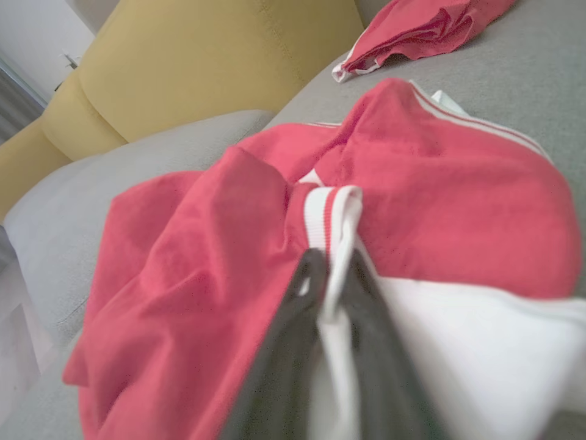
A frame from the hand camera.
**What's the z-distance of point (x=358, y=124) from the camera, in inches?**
Approx. 4.4 in.

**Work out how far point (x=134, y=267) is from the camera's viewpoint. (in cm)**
Approx. 12.5 cm.

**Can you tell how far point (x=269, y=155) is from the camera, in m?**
Approx. 0.151 m.

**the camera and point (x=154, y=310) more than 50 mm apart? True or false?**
True.

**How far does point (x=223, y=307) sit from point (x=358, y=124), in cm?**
Approx. 8.0 cm.

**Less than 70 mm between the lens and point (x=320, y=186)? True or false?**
False.

